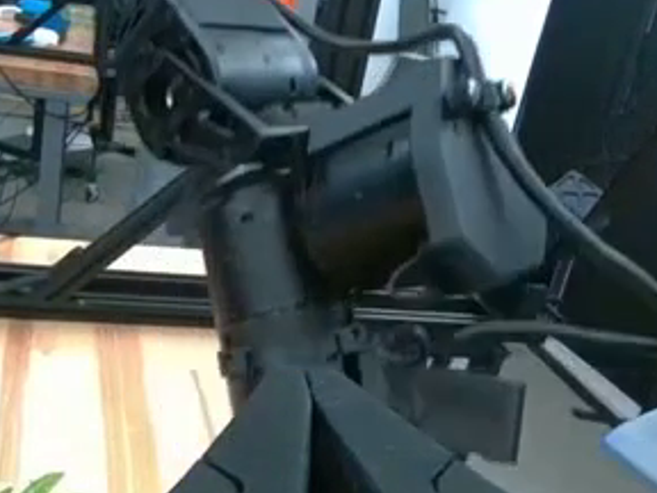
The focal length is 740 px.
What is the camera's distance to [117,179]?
328.0 centimetres

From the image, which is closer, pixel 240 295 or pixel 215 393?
pixel 240 295

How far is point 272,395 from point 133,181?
3332 mm

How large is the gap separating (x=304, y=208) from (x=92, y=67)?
1.669 metres

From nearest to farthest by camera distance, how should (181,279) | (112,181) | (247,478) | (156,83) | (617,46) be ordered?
1. (247,478)
2. (156,83)
3. (181,279)
4. (617,46)
5. (112,181)

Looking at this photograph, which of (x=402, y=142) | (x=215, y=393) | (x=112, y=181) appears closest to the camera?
(x=402, y=142)

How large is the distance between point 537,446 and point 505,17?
2241 millimetres

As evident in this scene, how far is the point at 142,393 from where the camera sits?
54.2cm

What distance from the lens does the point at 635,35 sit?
8.515 feet

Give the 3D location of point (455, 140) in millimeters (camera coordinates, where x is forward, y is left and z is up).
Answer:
(247, -40, 34)

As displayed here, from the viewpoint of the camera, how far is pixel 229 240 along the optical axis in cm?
27.8

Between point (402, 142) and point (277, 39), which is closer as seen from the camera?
point (402, 142)

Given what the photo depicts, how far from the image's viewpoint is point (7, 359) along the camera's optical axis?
0.541m

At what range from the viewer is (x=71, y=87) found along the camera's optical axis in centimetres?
173.0

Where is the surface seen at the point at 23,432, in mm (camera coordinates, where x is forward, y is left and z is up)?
(469, 204, -124)

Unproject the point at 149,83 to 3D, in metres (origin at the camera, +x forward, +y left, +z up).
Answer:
(0.290, 0.072, 0.065)

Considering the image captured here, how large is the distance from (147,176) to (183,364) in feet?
9.596

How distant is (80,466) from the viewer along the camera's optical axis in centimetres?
45.2

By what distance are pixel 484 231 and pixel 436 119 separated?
0.130 feet

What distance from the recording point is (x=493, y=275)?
249 millimetres

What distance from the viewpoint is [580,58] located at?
280.4 centimetres

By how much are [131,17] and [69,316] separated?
0.384m

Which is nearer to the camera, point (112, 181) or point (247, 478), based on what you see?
point (247, 478)
